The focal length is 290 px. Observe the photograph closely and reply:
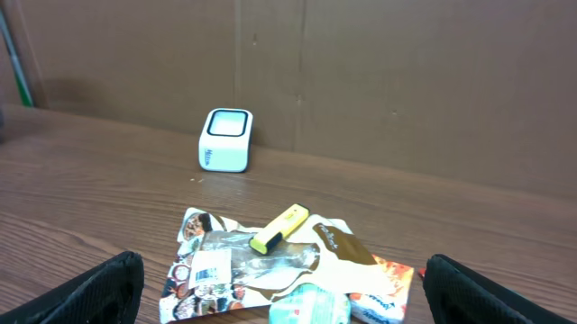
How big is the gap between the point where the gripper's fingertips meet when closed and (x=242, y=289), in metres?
0.20

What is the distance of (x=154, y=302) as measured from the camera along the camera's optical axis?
0.942 ft

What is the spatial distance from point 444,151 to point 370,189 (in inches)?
6.79

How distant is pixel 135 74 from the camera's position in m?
0.72

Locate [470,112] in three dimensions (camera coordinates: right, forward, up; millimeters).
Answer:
(330, 520, 88)

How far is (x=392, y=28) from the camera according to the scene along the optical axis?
50.8 cm

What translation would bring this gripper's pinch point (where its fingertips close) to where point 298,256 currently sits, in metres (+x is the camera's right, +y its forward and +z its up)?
(0.014, 0.216, -0.068)

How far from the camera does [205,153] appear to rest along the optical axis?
53.2 cm

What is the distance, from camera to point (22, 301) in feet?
0.92

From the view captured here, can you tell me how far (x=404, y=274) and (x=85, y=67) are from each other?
2.883ft

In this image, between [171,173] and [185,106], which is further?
[185,106]

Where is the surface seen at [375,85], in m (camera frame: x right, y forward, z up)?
(0.170, 0.553, 0.144)

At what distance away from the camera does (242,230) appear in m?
0.36

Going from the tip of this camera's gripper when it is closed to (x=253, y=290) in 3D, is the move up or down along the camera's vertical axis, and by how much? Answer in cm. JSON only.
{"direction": "down", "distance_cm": 8.8}

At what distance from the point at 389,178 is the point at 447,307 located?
502 millimetres

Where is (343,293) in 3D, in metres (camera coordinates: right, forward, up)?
(0.054, 0.270, -0.124)

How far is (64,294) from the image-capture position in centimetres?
6.4

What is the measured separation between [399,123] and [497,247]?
0.870 feet

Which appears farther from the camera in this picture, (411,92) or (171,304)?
(411,92)

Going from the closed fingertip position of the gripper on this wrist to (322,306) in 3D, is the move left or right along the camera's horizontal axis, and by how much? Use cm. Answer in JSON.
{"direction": "right", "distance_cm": 3.3}

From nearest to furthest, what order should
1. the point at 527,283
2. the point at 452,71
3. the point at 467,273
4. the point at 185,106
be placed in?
the point at 467,273 → the point at 527,283 → the point at 452,71 → the point at 185,106

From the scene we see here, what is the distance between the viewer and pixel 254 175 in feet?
1.79

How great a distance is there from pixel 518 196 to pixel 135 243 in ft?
2.07

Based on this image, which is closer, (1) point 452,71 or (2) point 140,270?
(2) point 140,270

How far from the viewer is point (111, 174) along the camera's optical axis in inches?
20.38

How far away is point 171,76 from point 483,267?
0.69m

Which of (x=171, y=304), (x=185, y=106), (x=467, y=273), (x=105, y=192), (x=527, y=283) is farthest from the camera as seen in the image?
(x=185, y=106)
